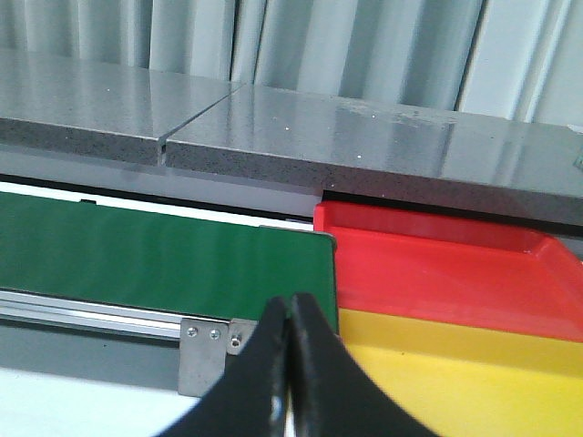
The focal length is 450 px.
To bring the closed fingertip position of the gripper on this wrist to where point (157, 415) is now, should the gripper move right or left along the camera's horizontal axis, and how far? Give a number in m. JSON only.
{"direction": "left", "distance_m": 0.094}

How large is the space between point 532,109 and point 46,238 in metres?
1.15

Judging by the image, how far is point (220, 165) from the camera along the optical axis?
1.990ft

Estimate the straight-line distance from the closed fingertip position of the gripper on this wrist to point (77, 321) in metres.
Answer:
0.25

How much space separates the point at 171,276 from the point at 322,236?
0.16 meters

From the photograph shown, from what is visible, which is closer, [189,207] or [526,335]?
[526,335]

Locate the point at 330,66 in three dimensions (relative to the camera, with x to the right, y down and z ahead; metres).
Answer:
(0.111, -0.375, 1.197)

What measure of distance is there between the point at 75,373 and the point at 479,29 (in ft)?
3.80

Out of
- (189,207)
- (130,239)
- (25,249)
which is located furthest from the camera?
(189,207)

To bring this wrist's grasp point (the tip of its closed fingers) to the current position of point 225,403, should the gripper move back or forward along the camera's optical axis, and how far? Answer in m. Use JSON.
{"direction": "back", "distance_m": 0.048}

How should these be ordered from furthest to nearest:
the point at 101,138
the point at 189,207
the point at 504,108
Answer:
the point at 504,108
the point at 189,207
the point at 101,138

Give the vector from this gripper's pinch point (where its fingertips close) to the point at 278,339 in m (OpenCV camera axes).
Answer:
(-0.005, -0.006, -0.027)

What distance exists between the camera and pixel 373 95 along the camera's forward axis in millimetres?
1226

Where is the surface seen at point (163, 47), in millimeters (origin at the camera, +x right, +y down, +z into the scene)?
(-330, -423, 1193)

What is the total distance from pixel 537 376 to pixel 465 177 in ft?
0.91

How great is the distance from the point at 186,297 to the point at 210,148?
12.19 inches

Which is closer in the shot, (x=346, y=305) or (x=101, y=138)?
(x=346, y=305)

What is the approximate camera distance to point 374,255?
0.56 m

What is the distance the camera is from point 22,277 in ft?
1.06

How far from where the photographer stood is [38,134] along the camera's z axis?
1.993 ft

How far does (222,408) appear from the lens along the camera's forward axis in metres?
0.07

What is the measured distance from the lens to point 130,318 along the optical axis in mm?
316

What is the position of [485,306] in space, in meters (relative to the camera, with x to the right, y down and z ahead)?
(0.211, 0.106, 0.485)

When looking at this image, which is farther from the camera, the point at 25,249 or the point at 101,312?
the point at 25,249

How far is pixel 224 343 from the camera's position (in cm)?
31.3

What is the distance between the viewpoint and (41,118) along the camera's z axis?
0.62 metres

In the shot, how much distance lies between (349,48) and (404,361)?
3.131ft
